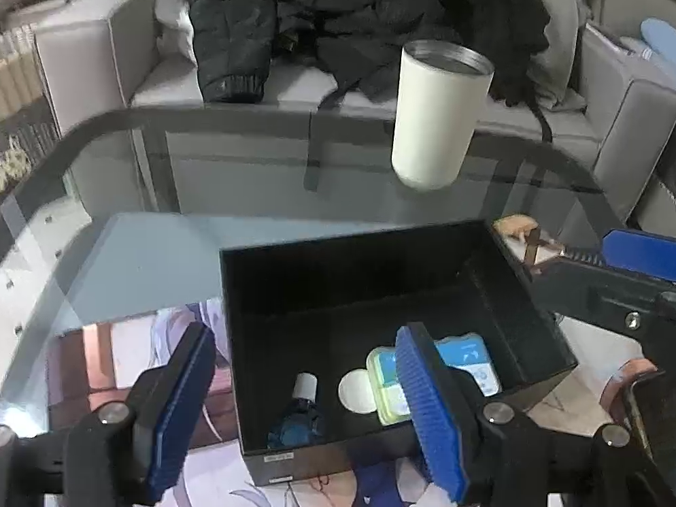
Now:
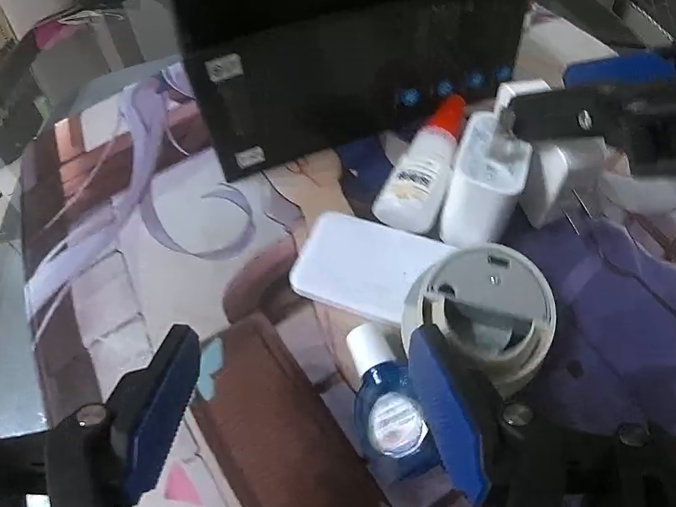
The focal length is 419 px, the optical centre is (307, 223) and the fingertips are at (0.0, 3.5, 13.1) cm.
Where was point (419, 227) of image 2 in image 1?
out of view
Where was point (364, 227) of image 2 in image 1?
out of view
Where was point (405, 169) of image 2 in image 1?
out of view
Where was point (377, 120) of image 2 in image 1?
[397, 449]
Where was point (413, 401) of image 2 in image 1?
out of view
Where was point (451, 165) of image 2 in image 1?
out of view
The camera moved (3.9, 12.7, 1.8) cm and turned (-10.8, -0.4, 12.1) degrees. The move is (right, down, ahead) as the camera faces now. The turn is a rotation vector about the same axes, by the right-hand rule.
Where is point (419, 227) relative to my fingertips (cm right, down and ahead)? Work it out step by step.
Same point in image 1: out of view, so can't triangulate
Estimated depth ≈ 16.6 cm
Right of the camera ≈ 4.6 cm
Down from the camera ≈ 0.2 cm
From the fingertips = (right, down, depth) − fingertips = (4.6, 0.2, 16.6) − (0.0, 3.5, 13.1) = (4.6, -3.3, 3.5) cm
Would the fingertips close on that exact spot? no
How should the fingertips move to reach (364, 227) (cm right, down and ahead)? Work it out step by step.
Same point in image 1: out of view, so can't triangulate
Estimated depth ≈ 17.1 cm
Right of the camera = (x − centre x) × depth / focal length = (364 − 307) × 17.1 / 419 = 2.3 cm
Down from the camera = (y − centre y) × depth / focal length = (227 − 223) × 17.1 / 419 = 0.2 cm
From the fingertips = (right, down, depth) − fingertips = (2.3, 0.2, 17.1) − (0.0, 3.5, 13.1) = (2.3, -3.3, 4.0) cm
Would the fingertips close on that exact spot? no
